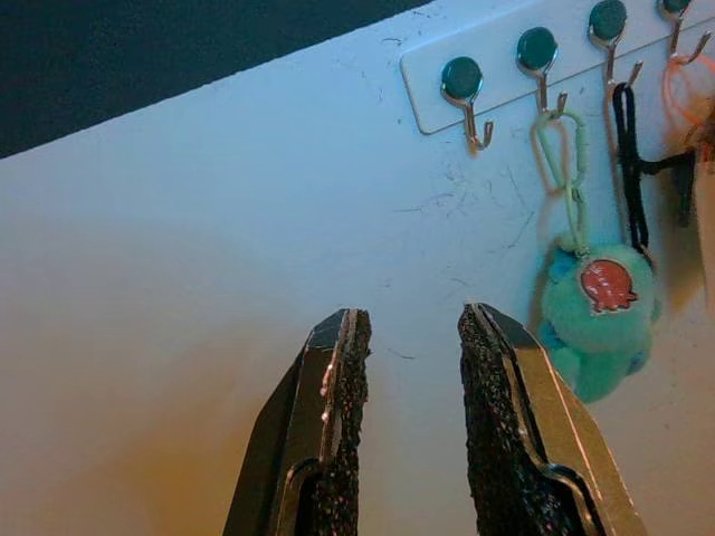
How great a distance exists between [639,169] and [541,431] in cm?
22.8

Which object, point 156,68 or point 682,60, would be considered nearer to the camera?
point 156,68

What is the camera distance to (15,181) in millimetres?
180

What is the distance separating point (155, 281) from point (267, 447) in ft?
0.50

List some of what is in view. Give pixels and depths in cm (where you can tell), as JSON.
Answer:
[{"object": "black strap", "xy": [631, 168], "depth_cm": 24.3}, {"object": "pale green ring chain", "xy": [564, 180]}]

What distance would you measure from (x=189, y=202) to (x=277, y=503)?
0.16 meters

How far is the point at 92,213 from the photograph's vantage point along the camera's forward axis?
7.43 inches

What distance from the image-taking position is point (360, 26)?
0.19 metres

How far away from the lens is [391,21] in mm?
196

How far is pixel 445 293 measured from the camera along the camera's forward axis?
0.24 meters

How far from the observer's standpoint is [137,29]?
17.7 cm

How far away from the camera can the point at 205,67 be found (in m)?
0.19

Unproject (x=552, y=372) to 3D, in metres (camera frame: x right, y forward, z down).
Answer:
(0.033, 0.078, 0.018)

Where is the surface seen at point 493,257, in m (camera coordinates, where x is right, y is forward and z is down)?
(0.070, 0.240, -0.005)

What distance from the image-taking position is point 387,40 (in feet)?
0.65

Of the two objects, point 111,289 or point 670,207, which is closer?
point 111,289

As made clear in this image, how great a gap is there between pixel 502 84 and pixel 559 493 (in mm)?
195

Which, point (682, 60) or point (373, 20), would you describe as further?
point (682, 60)
